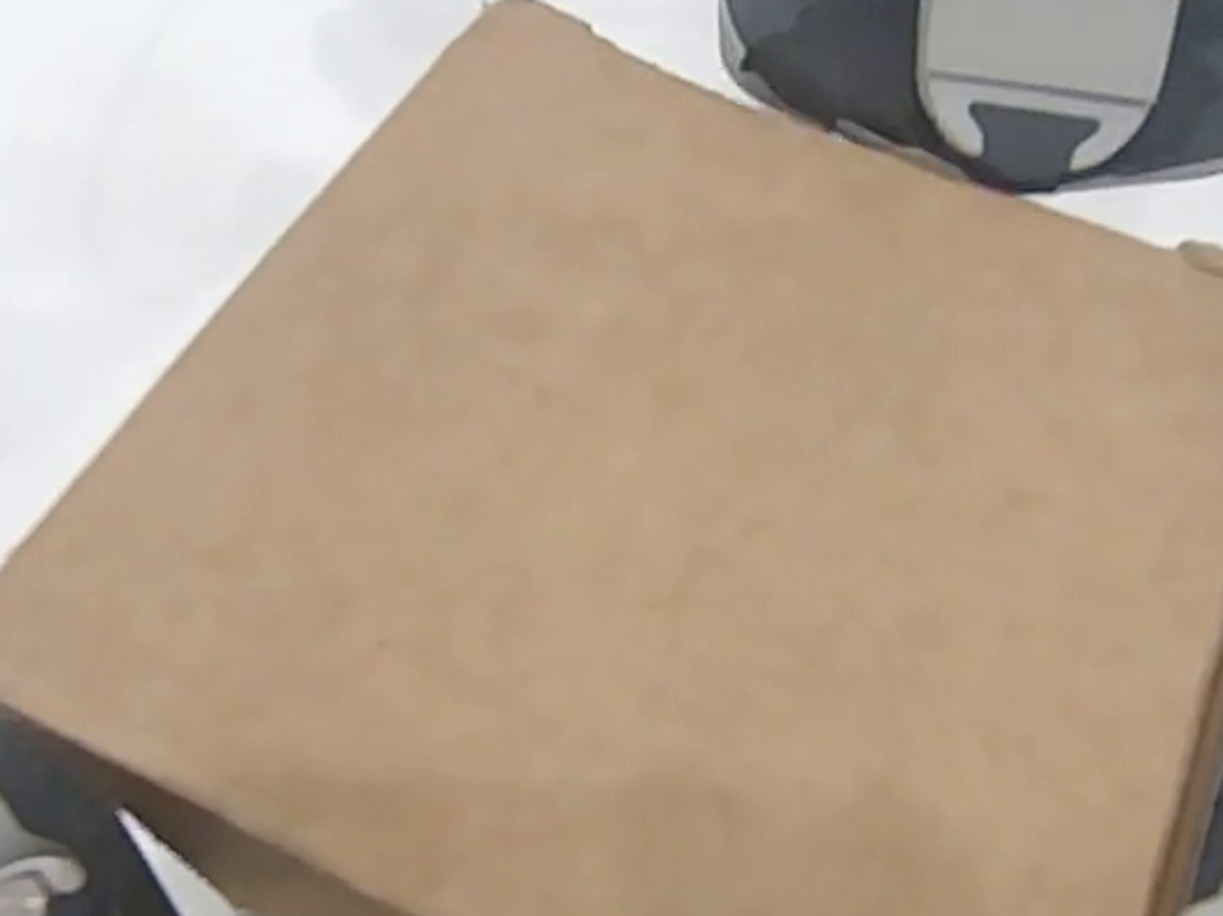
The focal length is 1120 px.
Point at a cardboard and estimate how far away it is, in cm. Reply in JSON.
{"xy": [682, 584], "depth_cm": 8.4}
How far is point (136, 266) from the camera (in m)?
0.190
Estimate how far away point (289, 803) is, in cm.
7.4
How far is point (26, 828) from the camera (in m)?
0.081
